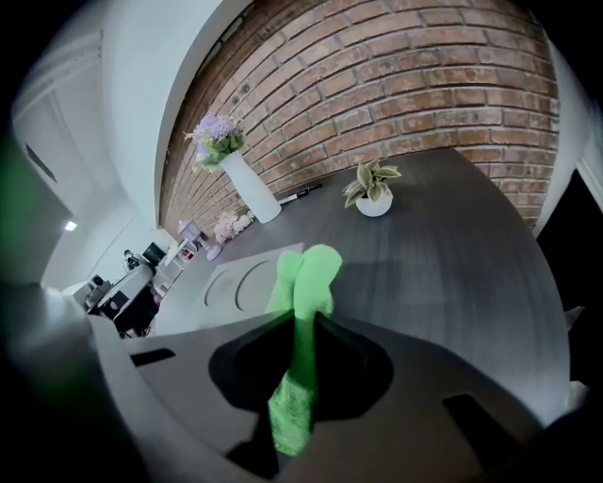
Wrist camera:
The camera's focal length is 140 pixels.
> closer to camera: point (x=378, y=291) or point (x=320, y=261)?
Point (x=320, y=261).
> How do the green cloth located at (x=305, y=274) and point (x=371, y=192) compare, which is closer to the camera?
The green cloth located at (x=305, y=274).
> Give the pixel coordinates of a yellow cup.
No yellow cup in view, so I can't say.
